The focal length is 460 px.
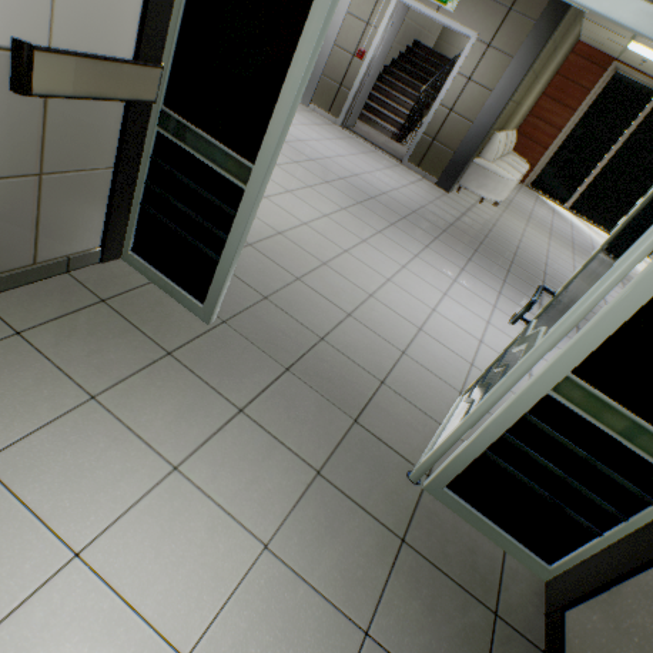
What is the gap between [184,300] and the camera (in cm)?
271

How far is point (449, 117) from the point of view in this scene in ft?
26.6

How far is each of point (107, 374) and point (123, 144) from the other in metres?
1.18

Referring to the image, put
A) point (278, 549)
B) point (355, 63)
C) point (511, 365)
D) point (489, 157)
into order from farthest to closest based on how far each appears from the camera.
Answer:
1. point (489, 157)
2. point (355, 63)
3. point (511, 365)
4. point (278, 549)

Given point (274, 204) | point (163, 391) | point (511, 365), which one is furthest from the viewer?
point (274, 204)

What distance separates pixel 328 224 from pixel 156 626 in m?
4.02

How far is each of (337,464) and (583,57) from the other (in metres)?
13.7

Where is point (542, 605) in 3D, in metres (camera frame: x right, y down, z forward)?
(1.03, 1.35, 2.24)

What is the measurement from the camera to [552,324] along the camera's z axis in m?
2.19

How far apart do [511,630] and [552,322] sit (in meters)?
1.40

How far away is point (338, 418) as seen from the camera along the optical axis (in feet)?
8.52

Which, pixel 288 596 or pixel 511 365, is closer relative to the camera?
pixel 288 596

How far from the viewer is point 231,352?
261 cm

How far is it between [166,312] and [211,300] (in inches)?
11.1

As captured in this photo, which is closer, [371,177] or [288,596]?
[288,596]

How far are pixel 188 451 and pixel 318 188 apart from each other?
424 cm

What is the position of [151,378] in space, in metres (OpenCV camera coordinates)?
(-0.88, 0.26, 2.19)

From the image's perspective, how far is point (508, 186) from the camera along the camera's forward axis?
29.2 ft

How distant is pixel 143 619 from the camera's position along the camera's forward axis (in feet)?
4.62

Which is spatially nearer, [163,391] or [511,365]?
[163,391]

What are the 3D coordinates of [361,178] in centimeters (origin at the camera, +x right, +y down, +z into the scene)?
(47, -211, 675)

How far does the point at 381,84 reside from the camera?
11.0m

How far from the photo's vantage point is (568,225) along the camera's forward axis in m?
11.5
